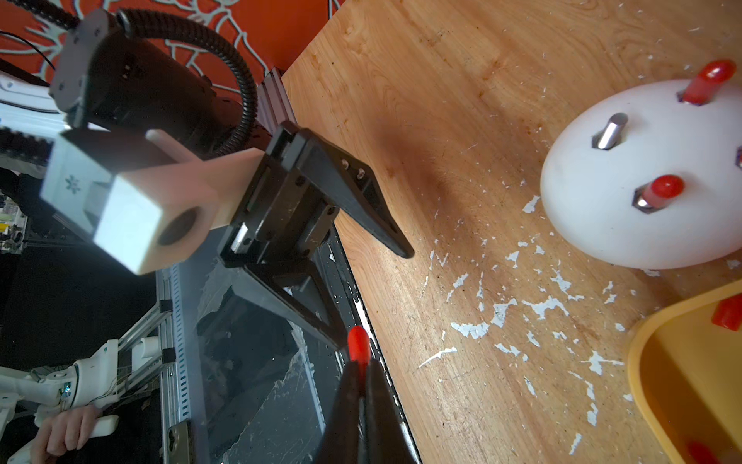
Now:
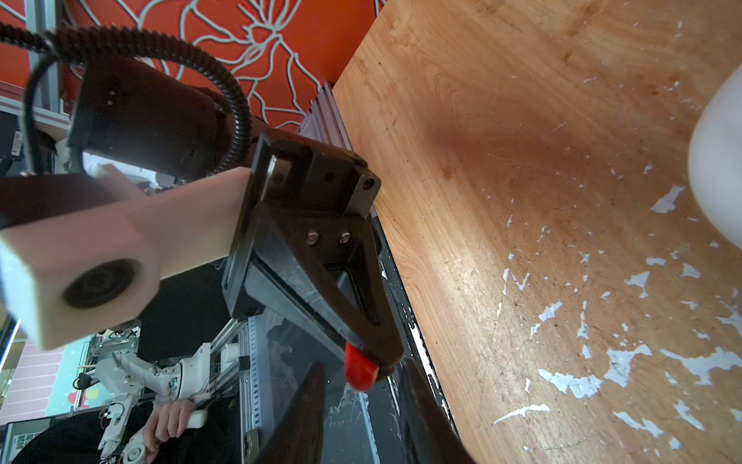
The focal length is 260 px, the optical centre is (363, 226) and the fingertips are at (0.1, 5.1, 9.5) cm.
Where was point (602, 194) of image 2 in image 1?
[496, 198]
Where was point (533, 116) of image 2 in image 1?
[456, 135]
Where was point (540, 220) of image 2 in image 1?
[457, 214]
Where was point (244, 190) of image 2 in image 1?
[255, 170]
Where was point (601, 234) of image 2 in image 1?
[494, 226]
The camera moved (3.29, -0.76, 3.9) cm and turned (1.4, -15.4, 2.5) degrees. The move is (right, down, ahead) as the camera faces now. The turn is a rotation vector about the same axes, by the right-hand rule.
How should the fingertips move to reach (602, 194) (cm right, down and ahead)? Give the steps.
In image 1: (496, 198)
Lens distortion: small
Without the rotation = (496, 198) rotated by (-1.4, 15.4, -2.5) degrees = (599, 191)
Disparity in x = 599 - 602 = -3 px, too small to triangulate
Depth by eye: about 20.2 cm
Right of the camera: about 18.7 cm
Down from the camera: about -2.3 cm
Offset = (right, down, depth) - fingertips = (18.7, -2.3, 20.2) - (0.1, 5.1, 9.5) = (18.6, -7.4, 10.7) cm
Between the fingers? no
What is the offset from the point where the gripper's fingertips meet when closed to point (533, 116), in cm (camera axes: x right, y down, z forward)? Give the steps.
In image 1: (456, 135)
Lens distortion: small
Without the rotation = (456, 135) rotated by (-1.4, 15.4, -2.5) degrees = (539, 123)
Disparity in y = 123 - 116 = 7 px, too small to triangulate
Depth by eye: about 24.9 cm
Right of the camera: about 16.4 cm
Down from the camera: about -9.8 cm
Offset = (right, down, depth) - fingertips = (16.4, -9.8, 24.9) - (0.1, 5.1, 9.5) = (16.3, -14.9, 15.4) cm
Between the fingers? no
